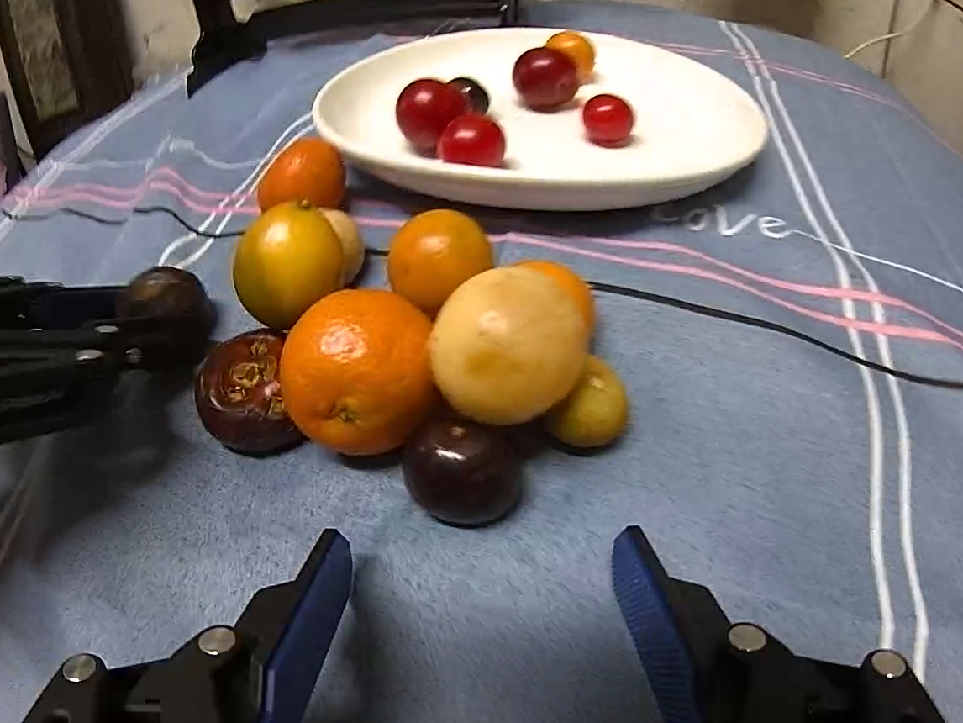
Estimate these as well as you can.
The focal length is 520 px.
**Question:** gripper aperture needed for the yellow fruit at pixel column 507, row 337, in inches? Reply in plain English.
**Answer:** The yellow fruit at pixel column 507, row 337 measures 1.5 in across.

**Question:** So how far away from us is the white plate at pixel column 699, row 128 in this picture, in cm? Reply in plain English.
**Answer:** The range from the camera to the white plate at pixel column 699, row 128 is 25.1 cm.

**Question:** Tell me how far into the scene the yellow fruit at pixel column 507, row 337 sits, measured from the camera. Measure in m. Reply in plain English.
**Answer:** In camera coordinates, the yellow fruit at pixel column 507, row 337 has a depth of 0.111 m.

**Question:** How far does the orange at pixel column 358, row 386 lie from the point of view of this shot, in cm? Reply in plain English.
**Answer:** In camera coordinates, the orange at pixel column 358, row 386 has a depth of 12.1 cm.

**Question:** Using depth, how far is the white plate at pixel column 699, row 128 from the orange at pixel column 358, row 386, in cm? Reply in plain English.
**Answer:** Going straight from the white plate at pixel column 699, row 128 to the orange at pixel column 358, row 386 covers 25.6 cm.

